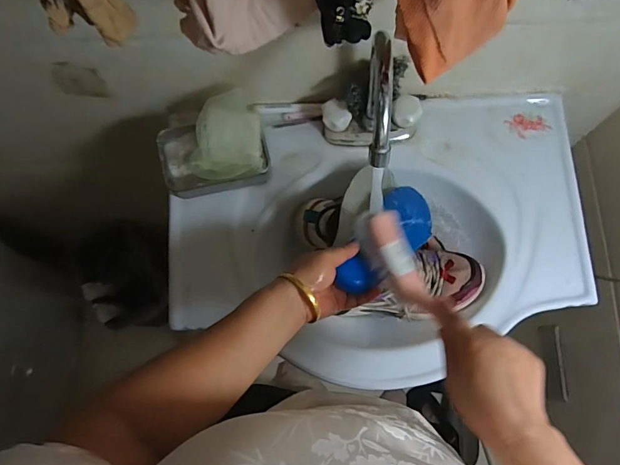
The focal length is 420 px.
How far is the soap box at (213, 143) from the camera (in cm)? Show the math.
Endpoints: (159, 158), (263, 132)
Real size ≈ 14.9 cm
Size in pixels = √((263 - 159)² + (158 - 132)²) = 107 px
Distance from the camera = focal length · real size / size in pixels = 420 · 14.9 / 107 = 58.5 cm
